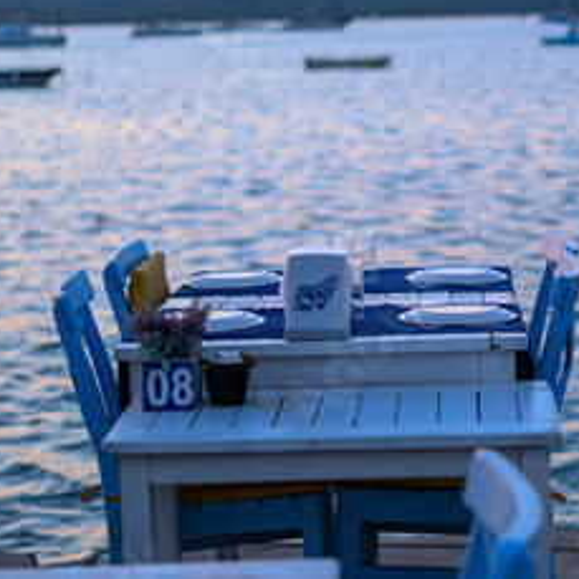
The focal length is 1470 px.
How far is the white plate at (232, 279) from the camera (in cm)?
415.2
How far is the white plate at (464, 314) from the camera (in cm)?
344.7
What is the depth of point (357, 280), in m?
3.742
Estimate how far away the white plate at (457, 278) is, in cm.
409.4
